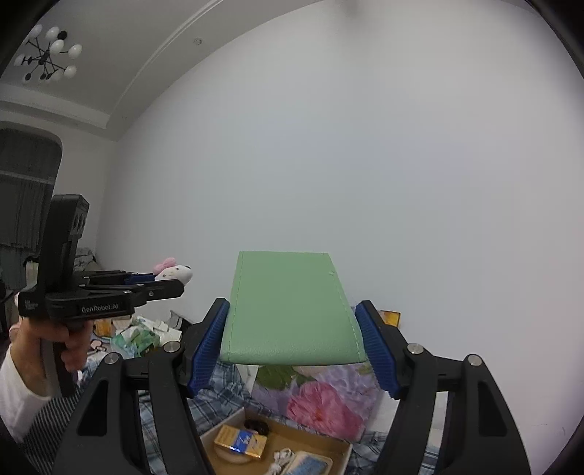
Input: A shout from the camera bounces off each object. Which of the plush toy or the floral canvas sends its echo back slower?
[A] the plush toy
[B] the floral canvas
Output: B
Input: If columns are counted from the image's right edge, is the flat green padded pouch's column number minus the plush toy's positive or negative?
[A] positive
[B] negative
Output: B
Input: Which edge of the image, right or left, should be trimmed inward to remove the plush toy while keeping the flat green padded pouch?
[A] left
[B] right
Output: A
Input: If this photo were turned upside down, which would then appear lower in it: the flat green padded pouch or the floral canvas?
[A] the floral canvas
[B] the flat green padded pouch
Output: B
